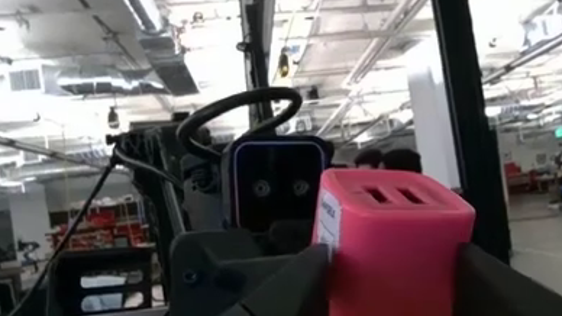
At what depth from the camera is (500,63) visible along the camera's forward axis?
502.7 cm

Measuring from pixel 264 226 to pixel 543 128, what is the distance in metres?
5.86

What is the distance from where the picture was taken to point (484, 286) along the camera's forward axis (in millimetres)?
80

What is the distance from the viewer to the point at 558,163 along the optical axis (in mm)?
5132

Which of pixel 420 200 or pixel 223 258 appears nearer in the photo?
pixel 420 200

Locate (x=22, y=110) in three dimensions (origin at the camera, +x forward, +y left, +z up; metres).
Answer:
(5.181, 2.573, 0.456)

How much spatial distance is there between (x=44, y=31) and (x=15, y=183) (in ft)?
5.32

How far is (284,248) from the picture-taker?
207 millimetres

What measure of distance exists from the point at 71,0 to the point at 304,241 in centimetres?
448.7

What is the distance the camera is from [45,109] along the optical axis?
529.5cm

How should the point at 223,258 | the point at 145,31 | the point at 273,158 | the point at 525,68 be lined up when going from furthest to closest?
the point at 525,68 > the point at 145,31 > the point at 273,158 > the point at 223,258

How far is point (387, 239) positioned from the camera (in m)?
0.10

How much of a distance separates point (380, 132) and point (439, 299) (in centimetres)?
544.9

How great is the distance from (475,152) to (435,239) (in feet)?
1.63

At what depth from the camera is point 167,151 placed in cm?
40.4

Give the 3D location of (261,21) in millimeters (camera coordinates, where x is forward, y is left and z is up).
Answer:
(3394, 119, 944)

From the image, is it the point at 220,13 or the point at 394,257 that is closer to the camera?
the point at 394,257

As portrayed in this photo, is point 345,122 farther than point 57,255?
Yes

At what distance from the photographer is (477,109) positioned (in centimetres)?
55.3

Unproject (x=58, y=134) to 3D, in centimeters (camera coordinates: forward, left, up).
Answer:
(536.9, 231.9, 23.5)

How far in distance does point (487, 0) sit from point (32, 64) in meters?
4.32

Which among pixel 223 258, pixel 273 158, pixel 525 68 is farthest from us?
pixel 525 68

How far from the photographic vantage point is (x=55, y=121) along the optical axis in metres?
5.36
